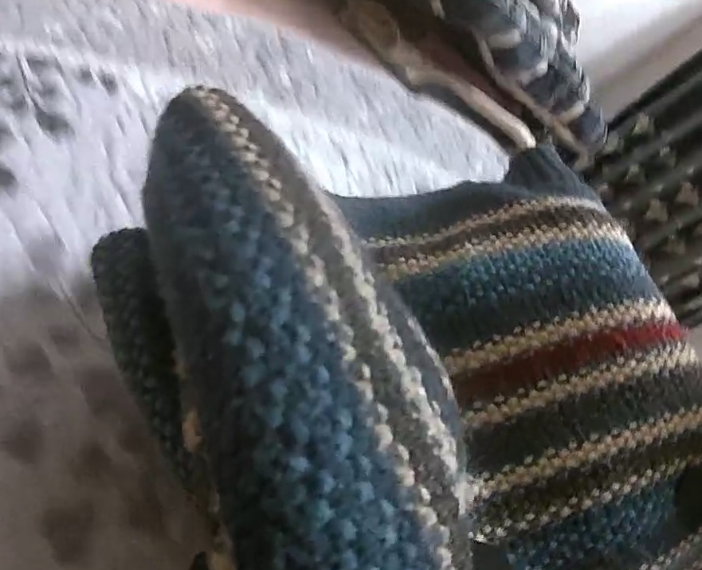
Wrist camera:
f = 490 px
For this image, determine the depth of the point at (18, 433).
I'd say 14.9 centimeters.
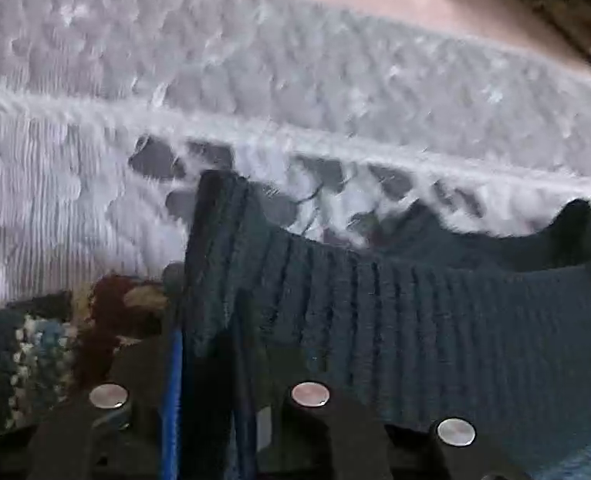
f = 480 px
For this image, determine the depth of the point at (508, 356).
I'd say 16.7 centimeters.
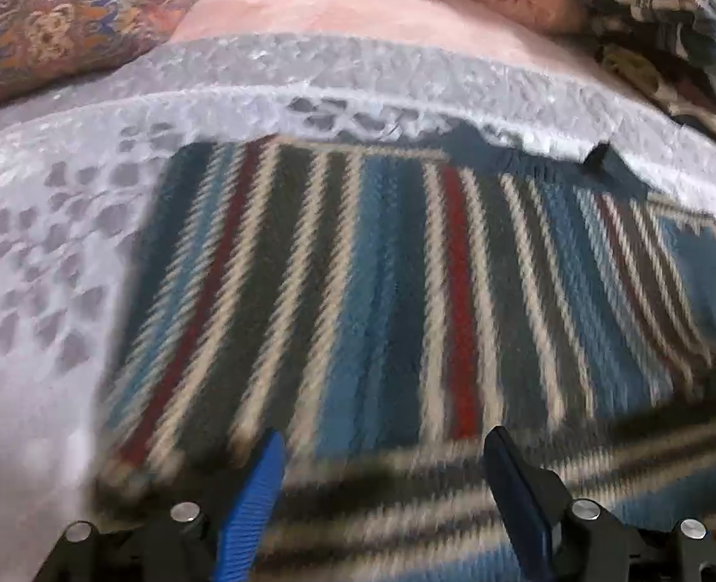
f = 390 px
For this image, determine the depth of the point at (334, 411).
I'd say 14.2 centimeters.
